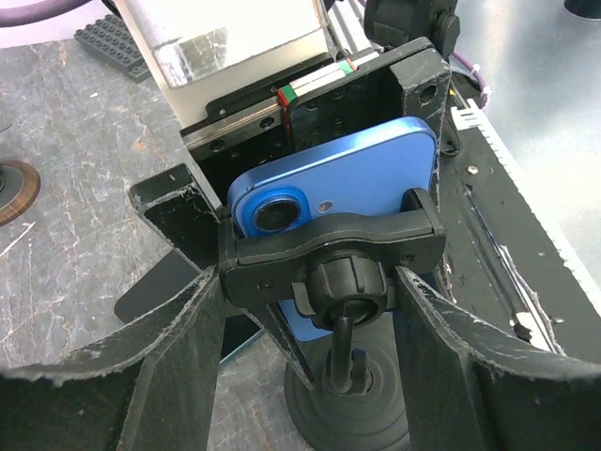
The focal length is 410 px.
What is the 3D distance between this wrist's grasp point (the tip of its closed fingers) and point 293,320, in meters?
0.034

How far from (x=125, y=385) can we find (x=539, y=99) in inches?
21.78

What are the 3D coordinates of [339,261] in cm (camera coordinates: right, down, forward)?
(1.2, 1.1, 12.8)

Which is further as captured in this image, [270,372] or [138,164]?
[138,164]

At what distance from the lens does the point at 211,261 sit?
0.531 ft

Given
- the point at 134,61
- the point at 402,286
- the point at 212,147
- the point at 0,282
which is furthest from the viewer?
the point at 134,61

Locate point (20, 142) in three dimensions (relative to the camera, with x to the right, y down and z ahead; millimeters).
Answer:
(-330, -98, 495)

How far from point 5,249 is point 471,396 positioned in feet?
1.524

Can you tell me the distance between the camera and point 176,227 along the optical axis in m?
0.142

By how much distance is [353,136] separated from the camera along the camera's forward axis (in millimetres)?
123

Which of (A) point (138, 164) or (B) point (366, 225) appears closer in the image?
(B) point (366, 225)

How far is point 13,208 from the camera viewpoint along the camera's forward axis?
1.400 ft

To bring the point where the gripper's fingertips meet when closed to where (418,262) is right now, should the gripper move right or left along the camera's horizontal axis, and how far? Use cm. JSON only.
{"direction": "right", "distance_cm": 3.5}

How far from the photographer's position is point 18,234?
16.40 inches

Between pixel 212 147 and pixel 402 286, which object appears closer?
pixel 402 286

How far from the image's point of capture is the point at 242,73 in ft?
0.446

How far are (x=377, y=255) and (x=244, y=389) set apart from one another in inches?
8.91

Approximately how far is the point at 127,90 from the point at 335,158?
19.81 inches

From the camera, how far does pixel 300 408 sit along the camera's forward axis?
0.970ft

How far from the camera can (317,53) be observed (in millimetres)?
146

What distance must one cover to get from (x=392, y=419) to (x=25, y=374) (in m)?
0.285

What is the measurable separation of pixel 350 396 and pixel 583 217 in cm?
28.5

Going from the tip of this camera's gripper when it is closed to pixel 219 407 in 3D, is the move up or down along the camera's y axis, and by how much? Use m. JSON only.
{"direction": "down", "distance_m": 0.031}

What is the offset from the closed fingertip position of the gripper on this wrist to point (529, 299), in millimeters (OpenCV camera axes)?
(190, 44, 187)

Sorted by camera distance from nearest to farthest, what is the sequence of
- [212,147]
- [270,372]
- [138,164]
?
1. [212,147]
2. [270,372]
3. [138,164]

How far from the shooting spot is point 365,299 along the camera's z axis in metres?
0.127

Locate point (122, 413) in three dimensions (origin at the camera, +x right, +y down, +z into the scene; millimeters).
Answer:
(-26, 27, 60)
